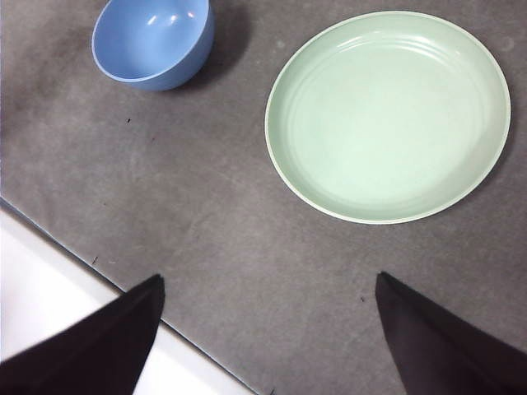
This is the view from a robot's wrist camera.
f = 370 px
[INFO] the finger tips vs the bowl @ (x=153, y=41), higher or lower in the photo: lower
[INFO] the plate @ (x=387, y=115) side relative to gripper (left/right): right
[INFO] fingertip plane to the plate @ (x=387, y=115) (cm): 24
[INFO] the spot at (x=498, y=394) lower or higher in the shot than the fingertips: lower
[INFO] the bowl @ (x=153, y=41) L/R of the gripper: left
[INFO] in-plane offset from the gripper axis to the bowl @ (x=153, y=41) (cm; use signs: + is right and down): [-14, -8]
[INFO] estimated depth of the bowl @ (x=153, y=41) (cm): 44
